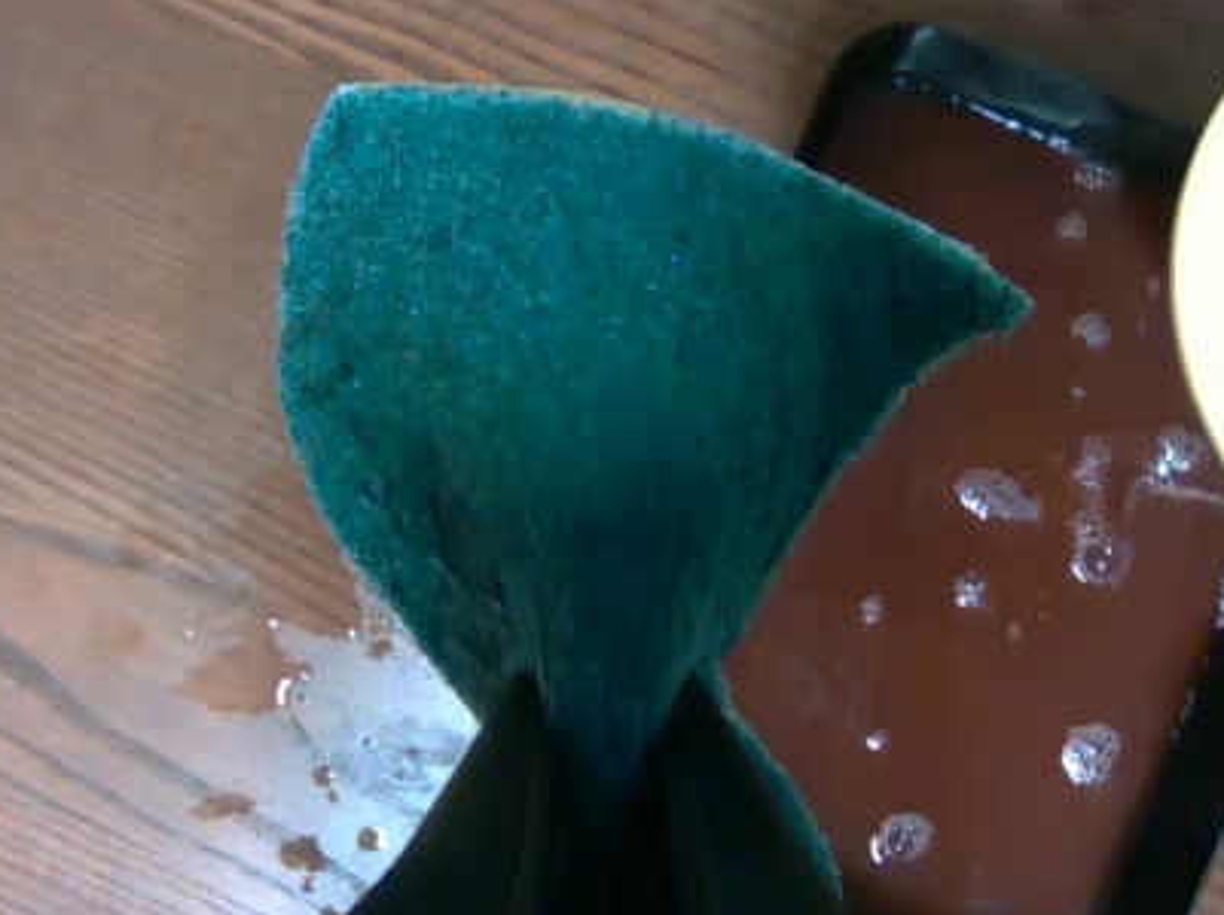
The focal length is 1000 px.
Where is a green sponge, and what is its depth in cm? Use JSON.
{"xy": [615, 324], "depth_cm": 8.9}
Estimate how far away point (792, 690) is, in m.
0.318
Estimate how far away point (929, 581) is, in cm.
31.6
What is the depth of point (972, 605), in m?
0.315
